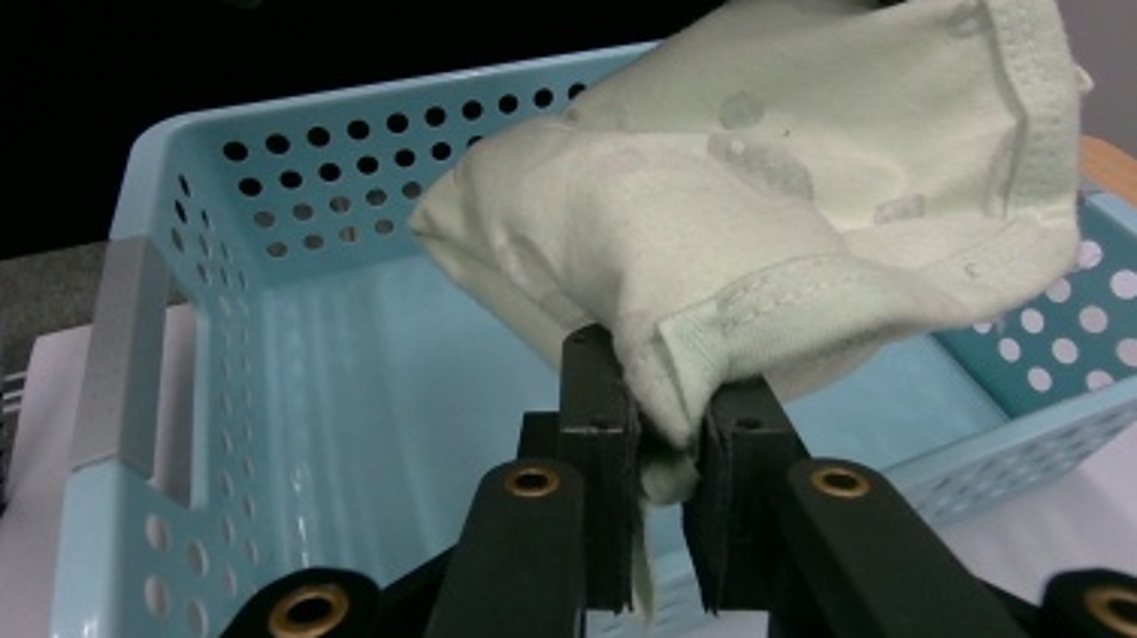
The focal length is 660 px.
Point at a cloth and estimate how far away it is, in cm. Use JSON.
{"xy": [787, 204], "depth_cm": 10.2}
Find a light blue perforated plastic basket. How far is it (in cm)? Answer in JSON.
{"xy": [349, 388], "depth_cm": 25.5}
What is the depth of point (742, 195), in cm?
10.0
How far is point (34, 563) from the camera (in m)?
0.212
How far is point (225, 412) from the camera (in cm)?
20.6
